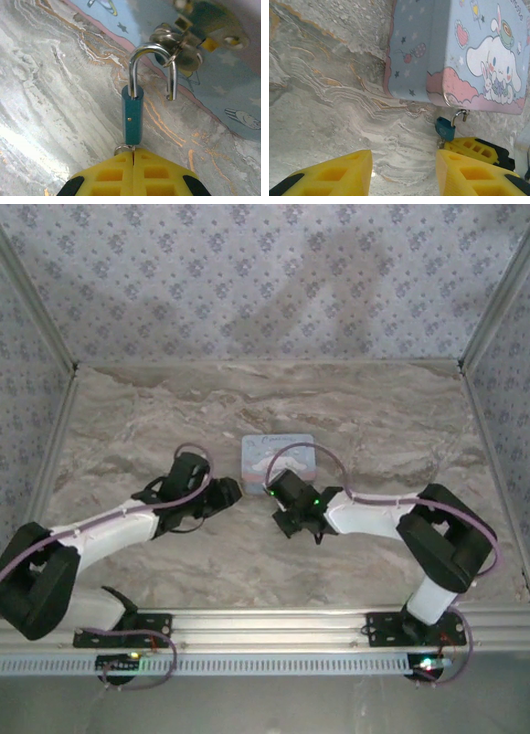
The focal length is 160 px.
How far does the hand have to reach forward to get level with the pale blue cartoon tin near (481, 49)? 62 mm.
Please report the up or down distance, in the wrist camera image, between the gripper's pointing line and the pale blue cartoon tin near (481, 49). Up by 51 mm.
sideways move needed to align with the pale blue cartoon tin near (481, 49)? Right by 62 mm.
